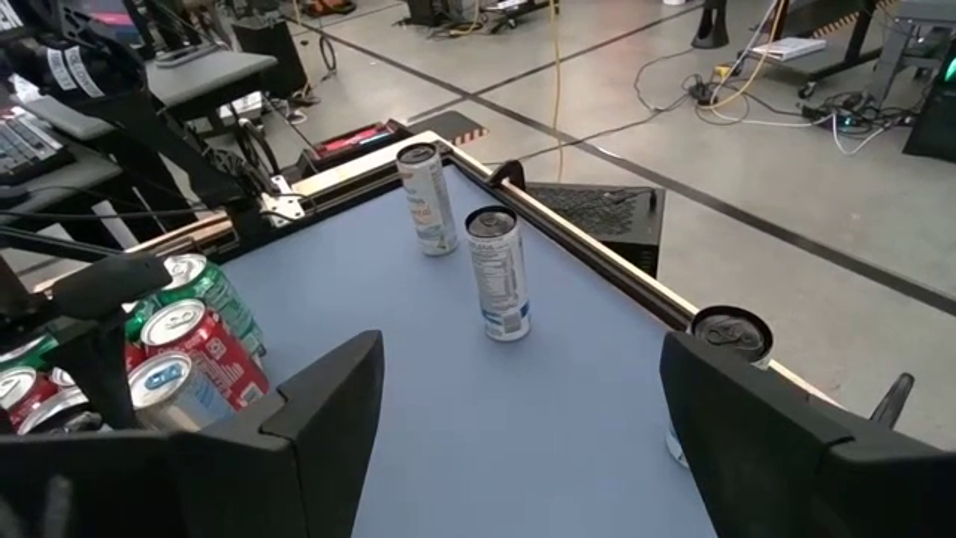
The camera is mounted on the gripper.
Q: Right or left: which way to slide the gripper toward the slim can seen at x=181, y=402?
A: Left.
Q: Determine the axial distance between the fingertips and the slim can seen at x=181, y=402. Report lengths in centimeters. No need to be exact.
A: 20 cm.
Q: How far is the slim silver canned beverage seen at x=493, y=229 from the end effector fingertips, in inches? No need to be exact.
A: 15 in.
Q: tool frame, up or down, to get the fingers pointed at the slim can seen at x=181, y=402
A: Down.
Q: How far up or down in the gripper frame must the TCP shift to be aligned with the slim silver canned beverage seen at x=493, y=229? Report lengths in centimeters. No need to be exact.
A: 8 cm down.
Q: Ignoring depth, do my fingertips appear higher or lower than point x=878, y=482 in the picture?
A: Higher.
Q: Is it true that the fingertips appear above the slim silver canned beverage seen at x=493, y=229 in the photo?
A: No.
